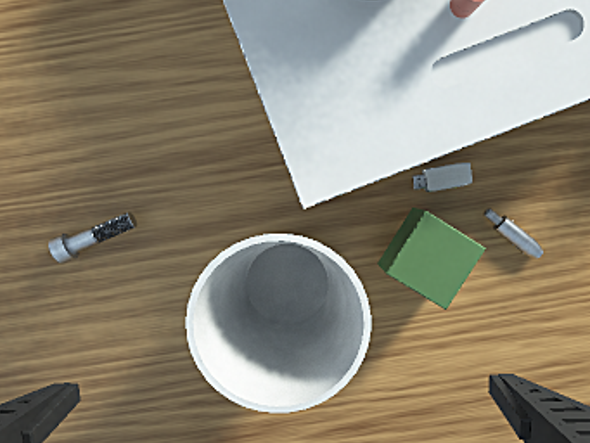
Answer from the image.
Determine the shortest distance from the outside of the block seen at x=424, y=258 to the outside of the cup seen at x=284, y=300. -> around 2.3 centimeters
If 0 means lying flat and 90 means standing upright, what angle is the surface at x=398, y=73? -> around 0 degrees
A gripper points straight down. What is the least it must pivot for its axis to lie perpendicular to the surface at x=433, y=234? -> around 0 degrees
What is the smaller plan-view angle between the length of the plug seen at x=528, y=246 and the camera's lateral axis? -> around 38 degrees
